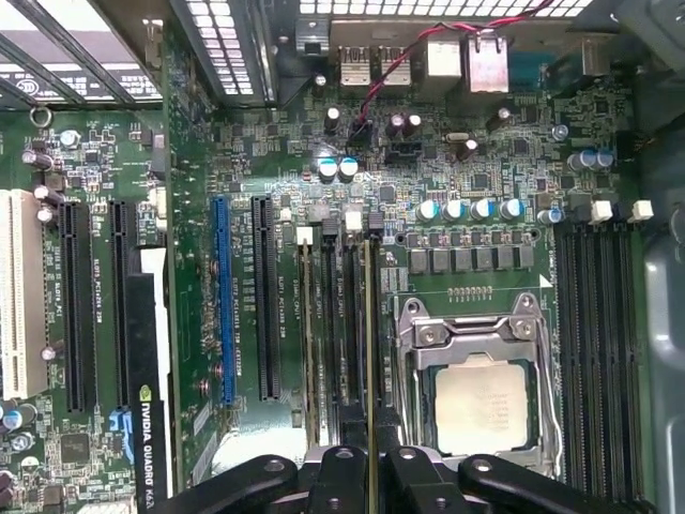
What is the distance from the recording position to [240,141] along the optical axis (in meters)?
0.194

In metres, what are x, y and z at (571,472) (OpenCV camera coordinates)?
(0.110, 0.101, 0.201)

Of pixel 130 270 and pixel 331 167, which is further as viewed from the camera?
pixel 331 167

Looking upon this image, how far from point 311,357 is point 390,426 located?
0.062 m

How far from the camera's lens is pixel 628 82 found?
0.693 ft

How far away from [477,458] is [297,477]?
1.81 inches

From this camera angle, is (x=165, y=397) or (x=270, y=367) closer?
(x=165, y=397)

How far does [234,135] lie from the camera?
19.4 cm

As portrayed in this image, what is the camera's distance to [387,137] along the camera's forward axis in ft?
0.654

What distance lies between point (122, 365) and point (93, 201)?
74mm

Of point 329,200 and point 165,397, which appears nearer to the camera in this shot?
point 165,397

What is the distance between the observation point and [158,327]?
0.400 feet

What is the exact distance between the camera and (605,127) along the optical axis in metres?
0.210

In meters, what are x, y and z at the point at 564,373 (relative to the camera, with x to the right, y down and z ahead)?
(0.108, 0.054, 0.204)

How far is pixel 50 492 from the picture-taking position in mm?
182

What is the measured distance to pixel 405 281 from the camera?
0.198 m

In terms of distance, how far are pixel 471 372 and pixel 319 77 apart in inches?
5.87
